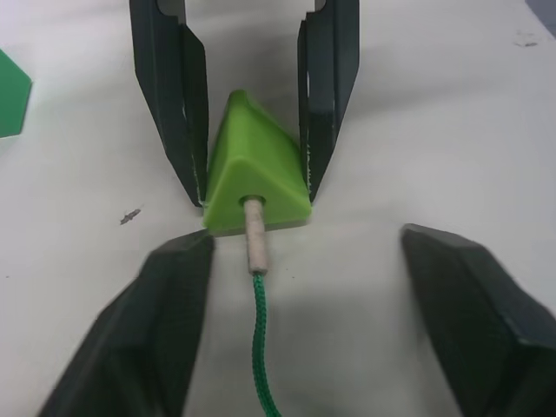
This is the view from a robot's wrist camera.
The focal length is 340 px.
Operator: What's the distance from my viewpoint to point (192,139), in cm?
Robot: 9.5
Operator: Between point (27,107) and point (454,271), which is further from where the shot was taken?
Robot: point (27,107)
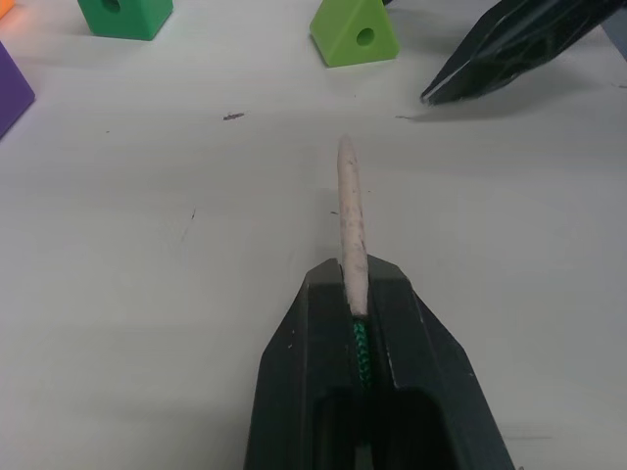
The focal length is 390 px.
Operator: What's the distance from my viewpoint to point (310,209), in cm?
Robot: 11.5
Operator: Between point (480,62) and point (190,399), which is further from where the shot was taken?
Robot: point (480,62)
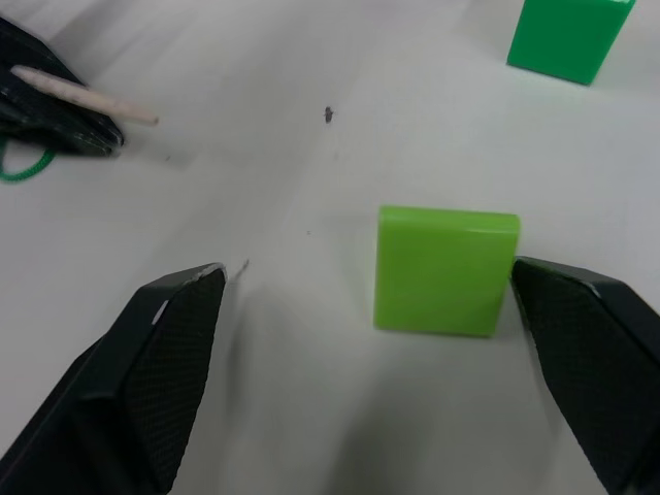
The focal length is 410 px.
Operator: What's the distance from my viewpoint to the light green block located at (443,270), in cm?
Robot: 8.8
Operator: Between point (216,275) and point (565,415), which is further from where the shot was taken?
Robot: point (216,275)
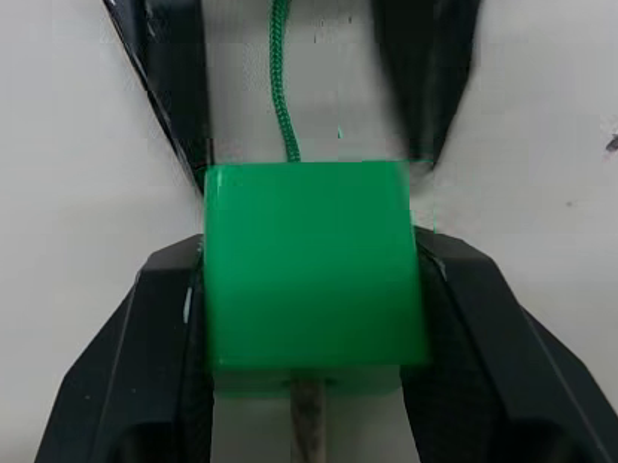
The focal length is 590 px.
Operator: What's the distance from my viewpoint to point (320,24), in cm?
Robot: 12.1
Operator: Between the dark green block located at (313,267) and point (583,221), which is further from where the shot was taken?
Robot: point (583,221)
